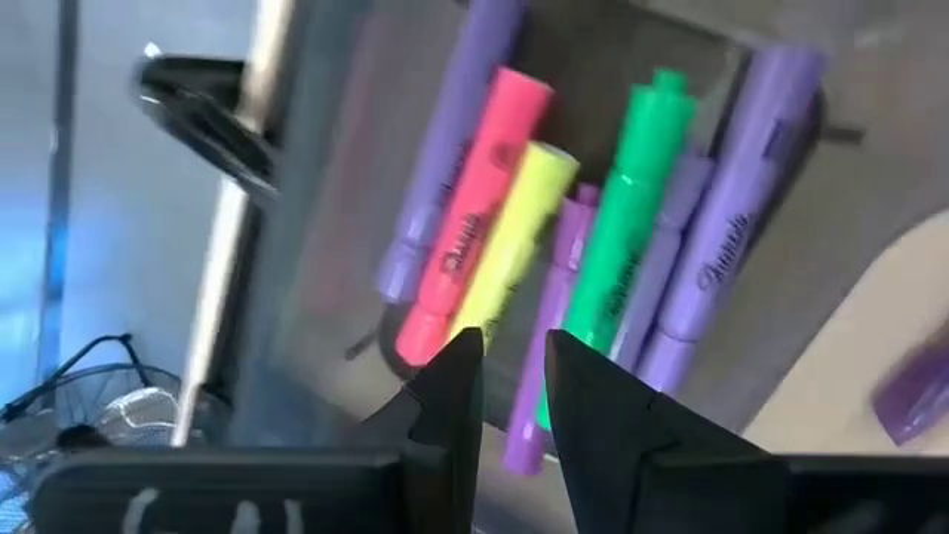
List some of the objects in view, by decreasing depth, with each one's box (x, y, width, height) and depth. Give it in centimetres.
purple marker: [503, 184, 96, 292], 18.0 cm
purple marker: [377, 0, 146, 304], 15.8 cm
yellow highlighter: [448, 142, 132, 207], 15.7 cm
purple marker: [872, 338, 77, 107], 15.7 cm
pink highlighter: [396, 68, 157, 298], 15.2 cm
purple marker: [609, 153, 104, 219], 14.5 cm
purple marker: [636, 44, 188, 349], 13.8 cm
green highlighter: [562, 70, 135, 286], 13.5 cm

